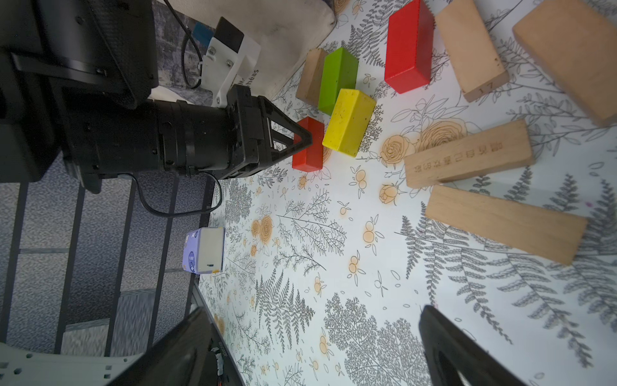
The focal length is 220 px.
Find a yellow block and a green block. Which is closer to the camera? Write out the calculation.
Yellow block: at (354, 106), depth: about 21.6 cm
Green block: at (339, 75), depth: about 23.9 cm
Depths: 21.6 < 23.9
Closer to the camera: yellow block
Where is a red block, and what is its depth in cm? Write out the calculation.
Location: (412, 20)
Edges: (386, 45), (432, 48)
Span in the image = sqrt((432 - 386)^2 + (48 - 45)^2) = 46 px
Actual span: about 3.8 cm
Distance = focal length * actual span / span in the image = 220 * 3.8 / 46 = 18.2 cm
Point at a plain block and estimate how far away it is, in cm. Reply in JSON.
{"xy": [480, 73], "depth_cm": 14.6}
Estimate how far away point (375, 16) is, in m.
0.24
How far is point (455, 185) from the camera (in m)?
0.16
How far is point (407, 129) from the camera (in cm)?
19.8
